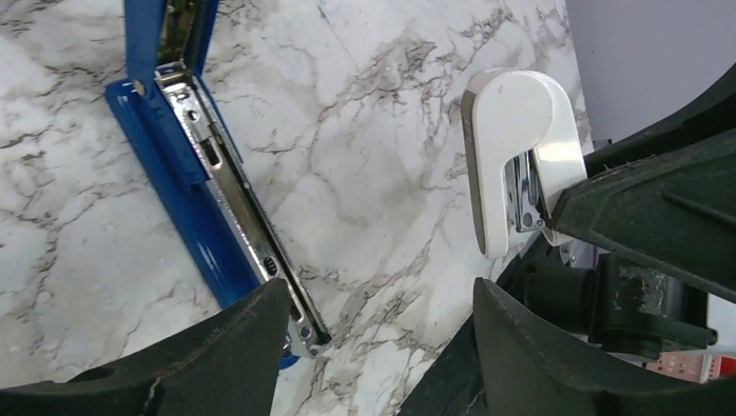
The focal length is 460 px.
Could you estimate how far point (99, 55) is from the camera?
0.624 feet

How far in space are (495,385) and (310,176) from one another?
176 millimetres

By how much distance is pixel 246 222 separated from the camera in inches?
7.81

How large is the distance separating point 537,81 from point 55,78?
0.17 meters

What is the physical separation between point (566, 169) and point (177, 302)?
17.0cm

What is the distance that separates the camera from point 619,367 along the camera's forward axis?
73mm

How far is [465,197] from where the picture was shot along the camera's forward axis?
0.37 meters

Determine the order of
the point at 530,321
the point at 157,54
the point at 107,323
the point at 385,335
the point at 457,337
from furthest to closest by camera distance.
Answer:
the point at 457,337 > the point at 385,335 > the point at 107,323 > the point at 157,54 > the point at 530,321

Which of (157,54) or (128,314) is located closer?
(157,54)

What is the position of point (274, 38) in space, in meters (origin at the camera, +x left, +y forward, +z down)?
(0.049, 0.249, -0.089)

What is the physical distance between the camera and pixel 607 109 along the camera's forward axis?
59.1cm

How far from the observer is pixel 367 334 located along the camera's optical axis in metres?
0.29

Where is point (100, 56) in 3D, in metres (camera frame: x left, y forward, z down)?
(0.105, 0.191, -0.060)

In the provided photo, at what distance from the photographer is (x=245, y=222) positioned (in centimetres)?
19.8

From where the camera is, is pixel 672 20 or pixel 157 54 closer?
pixel 157 54

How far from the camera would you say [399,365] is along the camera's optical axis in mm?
308

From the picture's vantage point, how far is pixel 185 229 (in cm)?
20.5

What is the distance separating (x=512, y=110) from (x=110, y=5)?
0.17 m

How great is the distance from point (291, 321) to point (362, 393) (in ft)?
0.34

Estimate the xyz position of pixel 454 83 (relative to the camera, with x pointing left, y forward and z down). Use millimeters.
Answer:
(-71, 368, -100)

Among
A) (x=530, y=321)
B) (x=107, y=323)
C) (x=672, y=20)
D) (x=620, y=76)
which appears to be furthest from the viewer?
(x=620, y=76)

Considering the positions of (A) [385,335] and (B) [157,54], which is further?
(A) [385,335]

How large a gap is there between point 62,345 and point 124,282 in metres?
0.03
